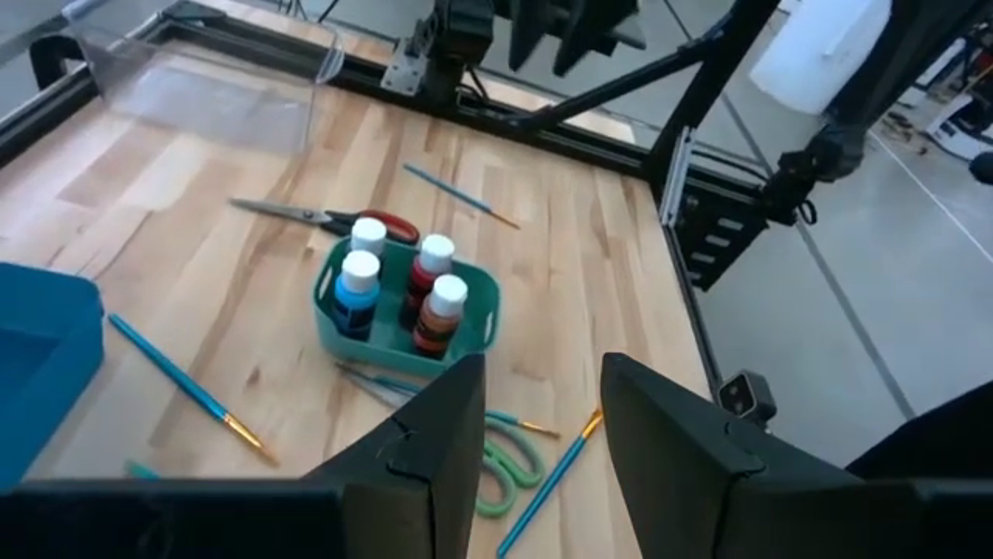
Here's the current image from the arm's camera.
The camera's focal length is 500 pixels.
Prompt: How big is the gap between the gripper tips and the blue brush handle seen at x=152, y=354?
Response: 391 millimetres

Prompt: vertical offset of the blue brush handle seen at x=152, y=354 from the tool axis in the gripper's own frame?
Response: down: 126 millimetres

